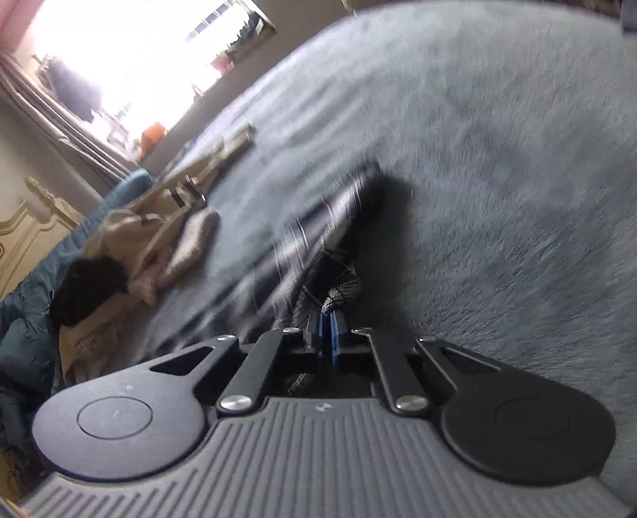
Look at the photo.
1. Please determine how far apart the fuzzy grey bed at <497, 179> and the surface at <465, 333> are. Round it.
11 cm
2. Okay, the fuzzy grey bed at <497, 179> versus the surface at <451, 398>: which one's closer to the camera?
the surface at <451, 398>
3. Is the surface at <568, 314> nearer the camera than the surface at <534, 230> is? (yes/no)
yes
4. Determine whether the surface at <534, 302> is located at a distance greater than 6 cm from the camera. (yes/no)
yes
